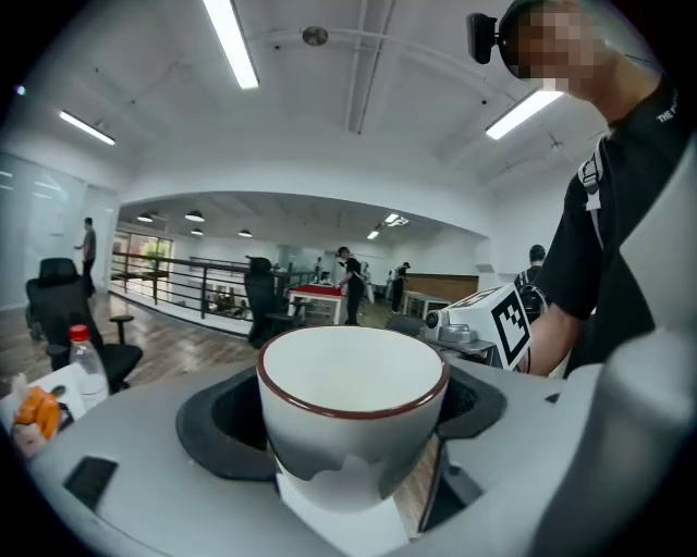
Prompt: which is deeper pixel [429, 239] or pixel [486, 238]
Response: Pixel [429, 239].

Prompt: which is deeper pixel [220, 324] or pixel [485, 262]
Response: Pixel [485, 262].

Prompt: which is deeper pixel [228, 345] or pixel [487, 172]
Response: Pixel [487, 172].

